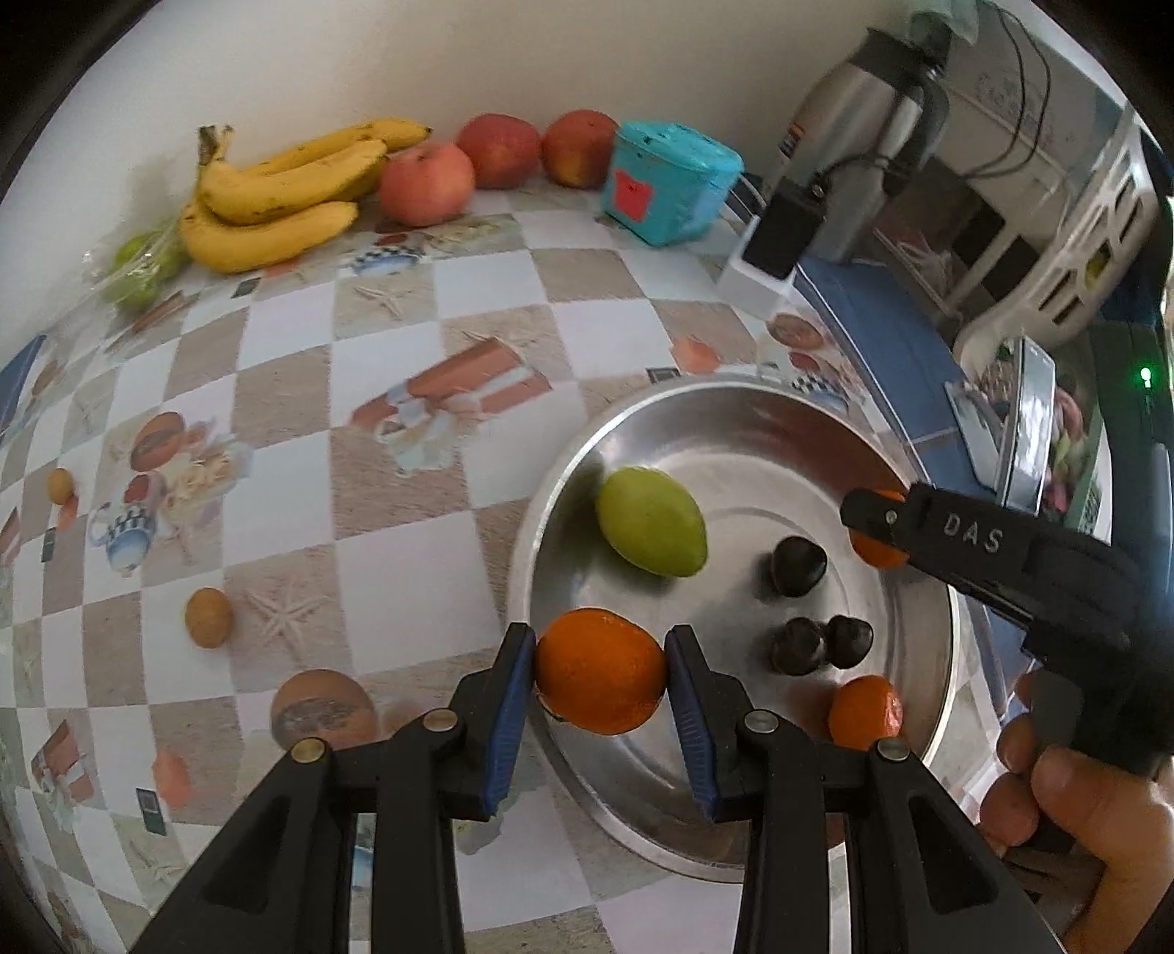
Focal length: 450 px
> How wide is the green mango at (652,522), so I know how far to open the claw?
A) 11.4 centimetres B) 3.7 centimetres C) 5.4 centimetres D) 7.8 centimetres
B) 3.7 centimetres
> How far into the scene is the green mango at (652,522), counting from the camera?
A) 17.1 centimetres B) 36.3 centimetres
A) 17.1 centimetres
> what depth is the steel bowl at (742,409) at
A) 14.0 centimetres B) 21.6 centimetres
B) 21.6 centimetres
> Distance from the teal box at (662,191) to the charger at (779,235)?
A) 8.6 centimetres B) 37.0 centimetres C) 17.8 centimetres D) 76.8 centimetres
A) 8.6 centimetres
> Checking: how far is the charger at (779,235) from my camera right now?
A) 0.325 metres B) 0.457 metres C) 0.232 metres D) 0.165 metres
C) 0.232 metres
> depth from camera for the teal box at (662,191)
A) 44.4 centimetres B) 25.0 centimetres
B) 25.0 centimetres
